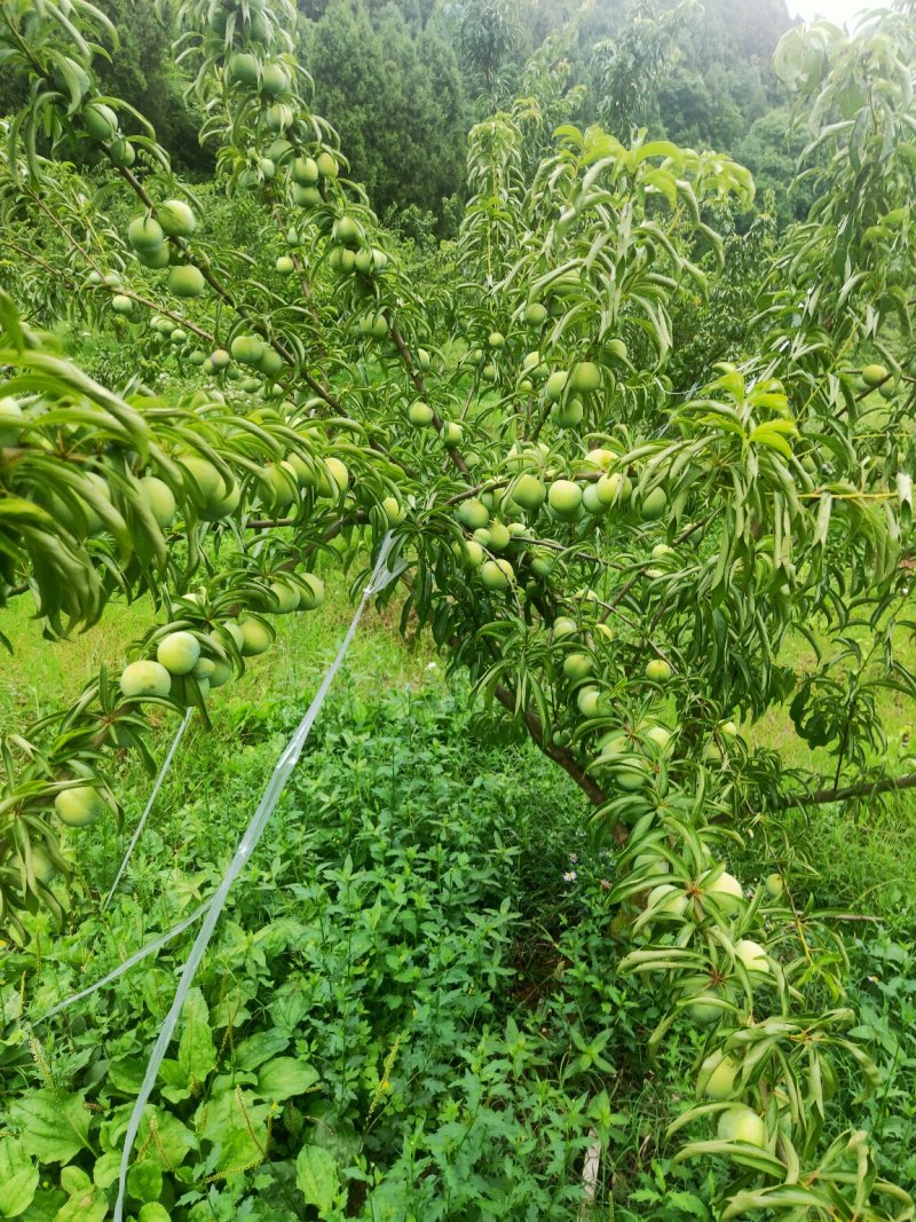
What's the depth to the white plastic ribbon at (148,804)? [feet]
Approximately 4.9 ft.
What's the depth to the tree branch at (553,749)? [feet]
Approximately 4.5 ft.
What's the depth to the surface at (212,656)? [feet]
Approximately 3.0 ft.
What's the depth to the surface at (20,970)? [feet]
Approximately 5.3 ft.
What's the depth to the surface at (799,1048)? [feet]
Approximately 2.7 ft.
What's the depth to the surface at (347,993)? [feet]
Approximately 4.8 ft.
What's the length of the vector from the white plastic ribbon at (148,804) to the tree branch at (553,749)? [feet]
Approximately 2.2 ft.
